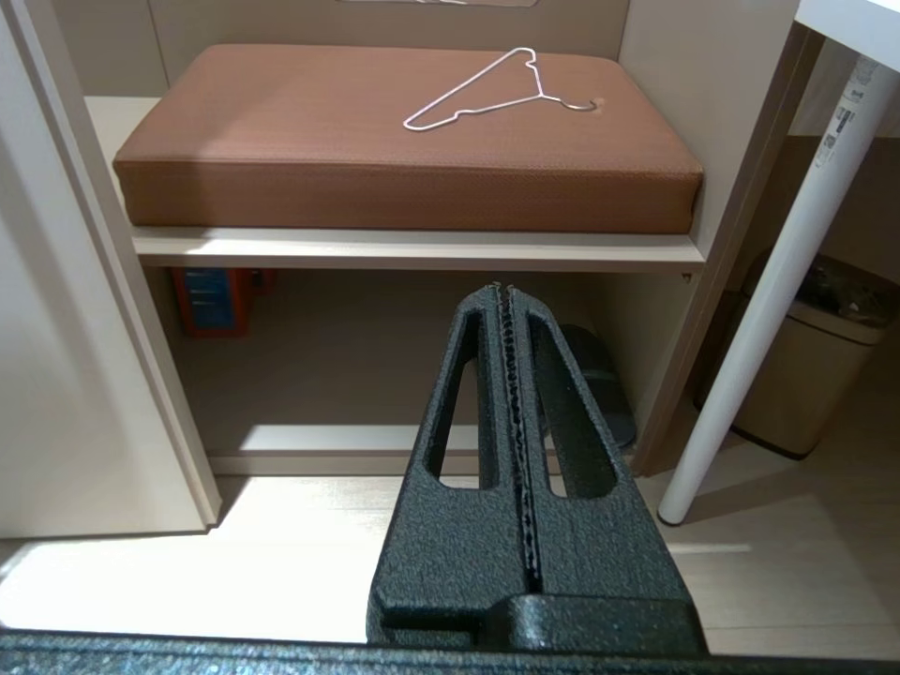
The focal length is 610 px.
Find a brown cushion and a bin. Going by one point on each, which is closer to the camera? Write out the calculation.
Brown cushion: at (271, 146), depth ~ 69.2 cm
Bin: at (846, 306), depth ~ 84.4 cm
Comparison: 69.2 < 84.4
Closer to the camera: brown cushion
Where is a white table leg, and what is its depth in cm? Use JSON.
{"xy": [871, 85], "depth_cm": 49.9}
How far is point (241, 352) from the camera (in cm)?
108.4
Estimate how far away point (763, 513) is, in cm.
92.5
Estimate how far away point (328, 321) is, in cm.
114.7
